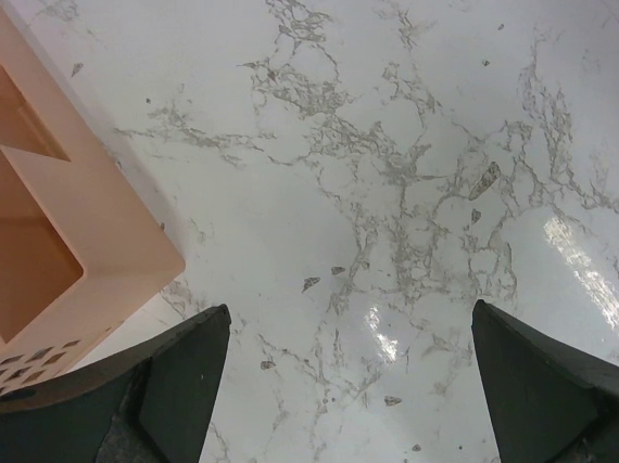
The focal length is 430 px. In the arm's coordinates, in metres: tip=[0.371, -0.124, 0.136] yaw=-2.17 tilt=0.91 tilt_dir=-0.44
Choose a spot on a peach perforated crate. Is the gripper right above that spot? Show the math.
Peach perforated crate: at (85, 254)
Going straight down, the gripper lands at: (389, 294)
Offset right in the image: about -0.140 m
Offset up in the image: about 0.023 m
Image right, in the arm's axes = (cos(yaw), sin(yaw)) = (cos(-2.17), sin(-2.17)) = (-0.564, -0.826)
Image up, in the arm's axes = (-sin(yaw), cos(yaw)) = (0.826, -0.564)
Move = offset right * image right + offset up * image up = -0.140 * (-0.564, -0.826) + 0.023 * (0.826, -0.564) = (0.098, 0.103) m
Goal = tip + move = (0.371, -0.124) + (0.098, 0.103) = (0.469, -0.021) m
Distance to move = sqrt(0.098^2 + 0.103^2) = 0.142 m
Lined up (within 0.02 m)? 0.142 >= 0.02, so no
